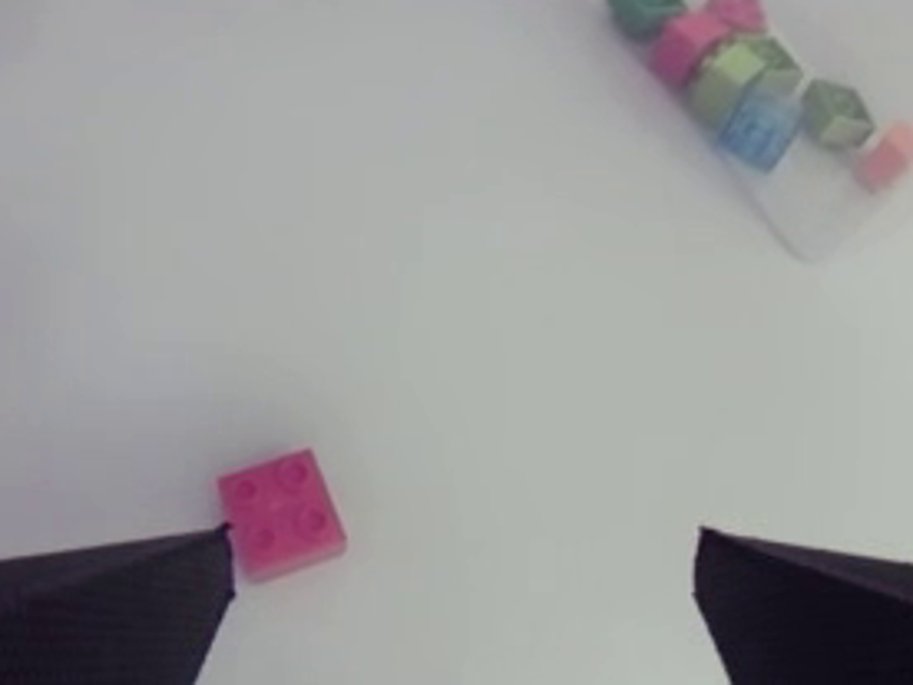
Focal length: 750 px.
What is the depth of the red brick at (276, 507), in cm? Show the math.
Actual size ≈ 3.4 cm
Edge pixels: (261, 460), (297, 567)
Size in pixels = √((297 − 261)² + (567 − 460)²) = 113 px
Distance = focal length × actual size / size in pixels = 750 × 3.4 / 113 = 22.6 cm
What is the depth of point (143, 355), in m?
0.248
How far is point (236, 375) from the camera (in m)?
0.252
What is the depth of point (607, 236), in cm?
31.0
